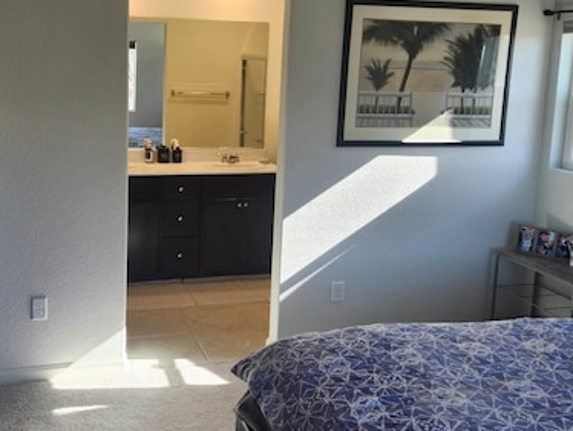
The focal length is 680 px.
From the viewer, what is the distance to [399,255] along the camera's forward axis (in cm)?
415

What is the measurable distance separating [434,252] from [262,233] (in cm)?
144

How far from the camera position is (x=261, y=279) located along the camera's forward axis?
17.3 ft

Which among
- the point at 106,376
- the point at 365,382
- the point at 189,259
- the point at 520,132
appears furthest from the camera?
the point at 189,259

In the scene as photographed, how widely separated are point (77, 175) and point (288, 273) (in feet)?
4.32

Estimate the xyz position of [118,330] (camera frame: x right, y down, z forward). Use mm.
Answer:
(-893, 611, 3594)

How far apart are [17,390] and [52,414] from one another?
12.6 inches

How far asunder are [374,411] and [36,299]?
6.66ft

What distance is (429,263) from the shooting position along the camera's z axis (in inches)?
166

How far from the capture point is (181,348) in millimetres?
4002

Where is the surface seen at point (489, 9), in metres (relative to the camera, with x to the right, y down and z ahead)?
(1.15, -1.17, 3.96)

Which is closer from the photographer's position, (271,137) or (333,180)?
(333,180)

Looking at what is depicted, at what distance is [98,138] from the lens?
3349 millimetres

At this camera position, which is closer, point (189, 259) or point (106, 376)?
point (106, 376)

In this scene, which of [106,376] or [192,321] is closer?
[106,376]

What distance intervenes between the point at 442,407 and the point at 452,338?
1.96 feet

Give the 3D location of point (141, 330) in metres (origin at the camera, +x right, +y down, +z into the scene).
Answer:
(-0.90, 0.71, 4.20)

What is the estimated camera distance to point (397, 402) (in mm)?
2124

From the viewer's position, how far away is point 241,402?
2660mm

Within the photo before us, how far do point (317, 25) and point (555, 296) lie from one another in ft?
7.03

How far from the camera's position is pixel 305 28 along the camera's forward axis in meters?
3.64

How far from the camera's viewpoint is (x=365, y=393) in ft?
7.07

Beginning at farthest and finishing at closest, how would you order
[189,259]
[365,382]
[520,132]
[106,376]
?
[189,259] > [520,132] > [106,376] > [365,382]
